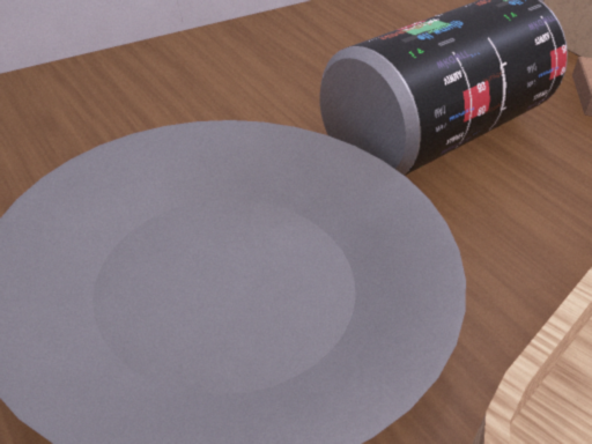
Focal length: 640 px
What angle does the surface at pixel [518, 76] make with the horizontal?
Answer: 68 deg
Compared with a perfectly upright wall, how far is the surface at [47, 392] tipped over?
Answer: 63 deg
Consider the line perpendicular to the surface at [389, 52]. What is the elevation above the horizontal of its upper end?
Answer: 85 deg
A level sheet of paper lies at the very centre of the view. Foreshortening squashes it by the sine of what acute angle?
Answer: 42 deg
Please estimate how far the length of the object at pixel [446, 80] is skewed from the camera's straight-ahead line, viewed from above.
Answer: 49 deg
